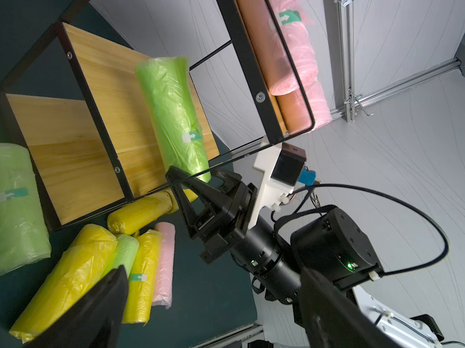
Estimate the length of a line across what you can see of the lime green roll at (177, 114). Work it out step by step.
Physical span ≈ 5.7 cm
Edges: (151, 121), (195, 111)
Span in pixels = √((195 - 151)² + (121 - 111)²) = 45 px
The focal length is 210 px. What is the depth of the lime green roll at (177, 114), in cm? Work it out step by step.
Distance = focal length · physical span / span in pixels = 210 · 5.7 / 45 = 26.6 cm
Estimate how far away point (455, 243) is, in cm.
59.8
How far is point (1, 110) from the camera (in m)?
0.291
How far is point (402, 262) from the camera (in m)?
0.640
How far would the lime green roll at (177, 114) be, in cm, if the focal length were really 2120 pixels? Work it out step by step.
Distance = focal length · physical span / span in pixels = 2120 · 5.7 / 45 = 268.5 cm
